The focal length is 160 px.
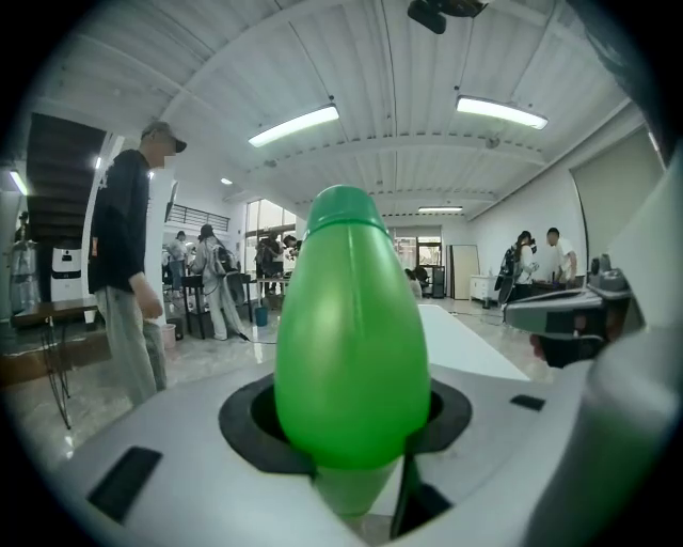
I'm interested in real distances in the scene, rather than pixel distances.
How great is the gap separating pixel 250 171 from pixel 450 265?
6.146 metres

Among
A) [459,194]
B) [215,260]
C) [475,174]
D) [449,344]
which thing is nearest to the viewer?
[449,344]

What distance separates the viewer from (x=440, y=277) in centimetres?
489.0

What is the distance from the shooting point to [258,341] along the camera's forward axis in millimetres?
1886

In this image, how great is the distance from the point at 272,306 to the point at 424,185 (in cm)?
460.7

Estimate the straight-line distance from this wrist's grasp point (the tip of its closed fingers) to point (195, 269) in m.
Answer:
2.573

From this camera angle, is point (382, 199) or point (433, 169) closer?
point (433, 169)

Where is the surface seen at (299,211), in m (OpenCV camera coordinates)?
(-1.378, -1.920, 4.612)

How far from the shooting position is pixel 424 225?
5000mm

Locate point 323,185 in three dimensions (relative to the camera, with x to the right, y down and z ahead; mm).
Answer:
(-488, -2079, 3476)

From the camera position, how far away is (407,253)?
5175mm

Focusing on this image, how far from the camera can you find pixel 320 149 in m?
2.226

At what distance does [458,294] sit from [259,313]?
5.610 meters

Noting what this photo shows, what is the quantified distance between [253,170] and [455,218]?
19.797ft

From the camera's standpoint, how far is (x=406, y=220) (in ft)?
16.715

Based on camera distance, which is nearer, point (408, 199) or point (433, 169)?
point (433, 169)

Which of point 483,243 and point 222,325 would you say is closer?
point 222,325

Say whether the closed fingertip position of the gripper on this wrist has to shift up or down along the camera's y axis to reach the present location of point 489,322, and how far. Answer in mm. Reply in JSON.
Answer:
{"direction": "down", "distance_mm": 853}

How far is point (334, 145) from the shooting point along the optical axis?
7.090 feet

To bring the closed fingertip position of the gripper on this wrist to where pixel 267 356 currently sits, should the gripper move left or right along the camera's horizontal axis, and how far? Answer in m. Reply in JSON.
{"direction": "left", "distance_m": 0.848}

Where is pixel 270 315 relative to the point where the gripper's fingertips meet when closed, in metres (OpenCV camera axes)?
(-1.522, 0.796, 2.957)

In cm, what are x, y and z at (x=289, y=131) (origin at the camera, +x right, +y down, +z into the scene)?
(-65.5, -169.6, 149.5)

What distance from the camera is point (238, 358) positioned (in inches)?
56.01

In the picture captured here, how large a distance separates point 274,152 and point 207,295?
96.53 inches

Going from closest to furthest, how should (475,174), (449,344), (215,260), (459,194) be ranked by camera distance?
(449,344) → (215,260) → (475,174) → (459,194)

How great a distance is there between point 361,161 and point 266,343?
332.0cm

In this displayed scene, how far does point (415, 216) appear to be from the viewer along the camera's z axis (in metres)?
5.033
